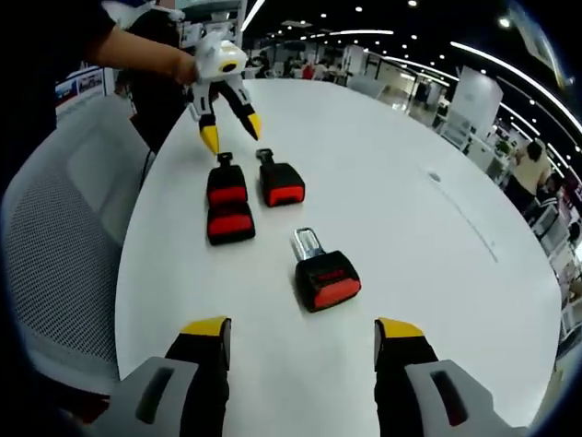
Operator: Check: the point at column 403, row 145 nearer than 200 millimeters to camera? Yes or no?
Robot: No.
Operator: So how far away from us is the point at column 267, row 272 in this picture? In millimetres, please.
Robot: Depth: 188 millimeters.
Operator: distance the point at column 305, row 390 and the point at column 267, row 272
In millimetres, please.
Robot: Looks like 119 millimeters.
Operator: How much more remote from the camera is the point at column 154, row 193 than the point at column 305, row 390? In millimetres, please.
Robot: 147 millimeters.
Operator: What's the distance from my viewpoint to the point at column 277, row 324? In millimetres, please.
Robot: The camera is 152 millimeters from the point at column 277, row 324.
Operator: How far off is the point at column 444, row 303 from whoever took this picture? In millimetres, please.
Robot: Around 166 millimeters.
